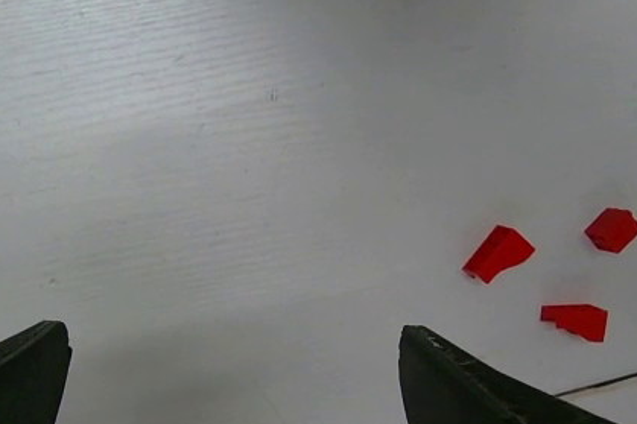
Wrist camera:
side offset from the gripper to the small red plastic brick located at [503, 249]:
14 cm right.
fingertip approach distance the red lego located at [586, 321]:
11 cm.
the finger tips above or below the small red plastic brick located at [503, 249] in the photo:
Below.
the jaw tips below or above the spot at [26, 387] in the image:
Above.
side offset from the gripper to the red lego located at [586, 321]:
20 cm right.
